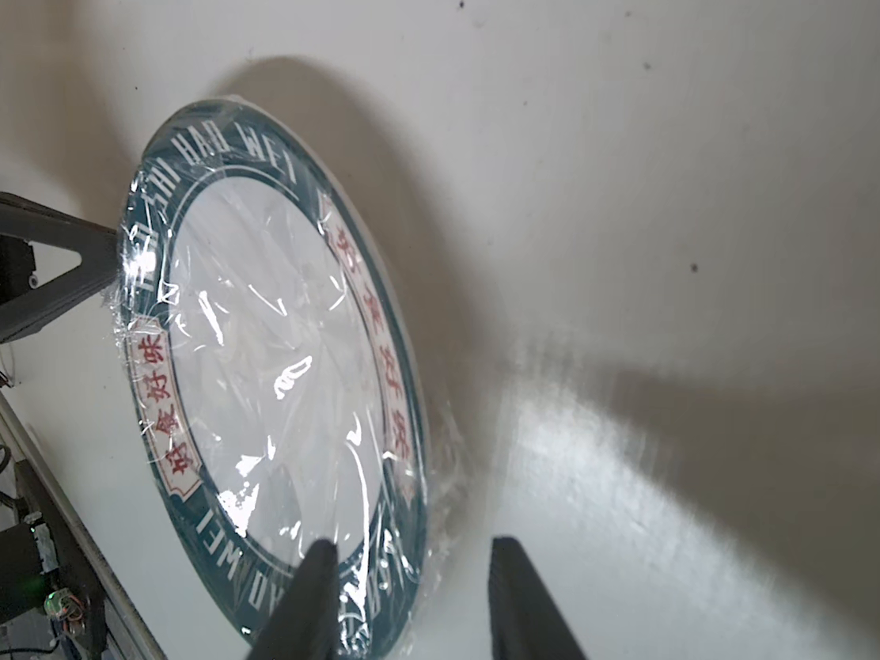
> Please estimate how far the plastic wrap at 261,334 lies ahead of the gripper tips along its pointing axis. Report lengths in cm.
9.0 cm
> need to line the fingers up with the plastic wrap at 261,334, which way, left or right?
left
